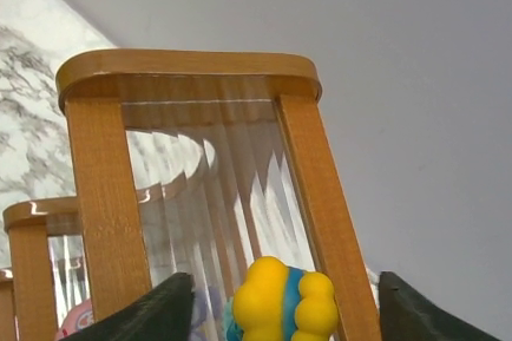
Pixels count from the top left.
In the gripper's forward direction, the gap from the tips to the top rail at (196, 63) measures 3.2 inches.
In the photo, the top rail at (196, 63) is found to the left of the gripper.
